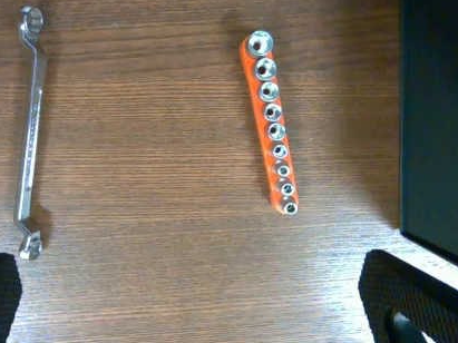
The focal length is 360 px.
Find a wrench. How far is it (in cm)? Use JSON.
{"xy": [31, 23], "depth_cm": 22.7}
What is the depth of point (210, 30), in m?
0.242
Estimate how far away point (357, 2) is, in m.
0.245
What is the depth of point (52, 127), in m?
0.242
